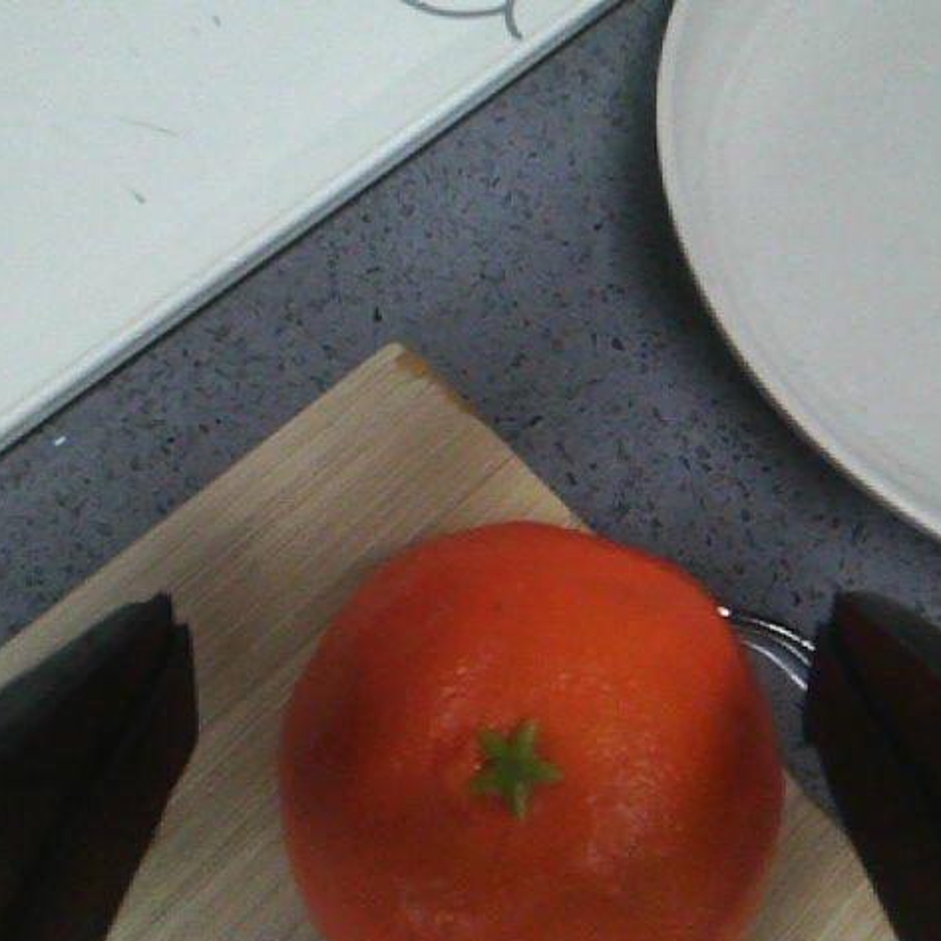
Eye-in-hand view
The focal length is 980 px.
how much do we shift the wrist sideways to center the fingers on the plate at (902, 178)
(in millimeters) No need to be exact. right 94 mm
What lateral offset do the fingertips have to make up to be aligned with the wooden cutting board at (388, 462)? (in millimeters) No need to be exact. left 20 mm
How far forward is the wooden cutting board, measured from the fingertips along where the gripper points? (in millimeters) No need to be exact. approximately 72 mm
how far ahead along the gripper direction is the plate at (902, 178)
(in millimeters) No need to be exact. approximately 135 mm
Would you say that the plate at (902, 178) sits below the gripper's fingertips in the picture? no
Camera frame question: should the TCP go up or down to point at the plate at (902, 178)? up
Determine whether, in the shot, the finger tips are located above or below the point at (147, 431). below
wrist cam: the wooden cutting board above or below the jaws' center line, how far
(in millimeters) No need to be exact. up 3 mm
